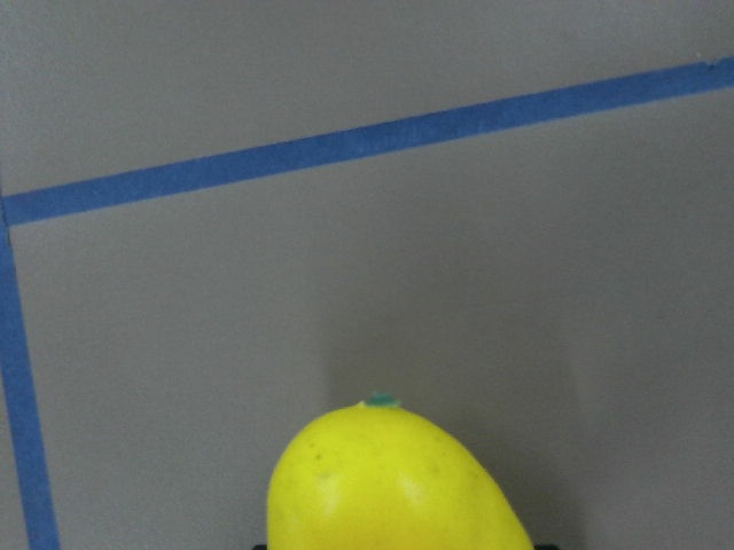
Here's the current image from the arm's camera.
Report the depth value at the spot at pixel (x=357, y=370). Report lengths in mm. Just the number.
173
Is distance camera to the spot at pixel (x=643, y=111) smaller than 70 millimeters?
No.
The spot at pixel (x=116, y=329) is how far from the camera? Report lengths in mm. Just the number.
175
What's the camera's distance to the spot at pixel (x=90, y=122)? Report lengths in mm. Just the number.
177
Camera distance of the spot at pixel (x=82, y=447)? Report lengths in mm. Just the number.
175
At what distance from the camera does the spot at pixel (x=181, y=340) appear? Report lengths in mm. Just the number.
175
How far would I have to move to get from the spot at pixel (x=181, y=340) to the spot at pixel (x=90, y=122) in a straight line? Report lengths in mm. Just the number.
79
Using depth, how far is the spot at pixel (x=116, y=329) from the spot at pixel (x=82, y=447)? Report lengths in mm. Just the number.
40
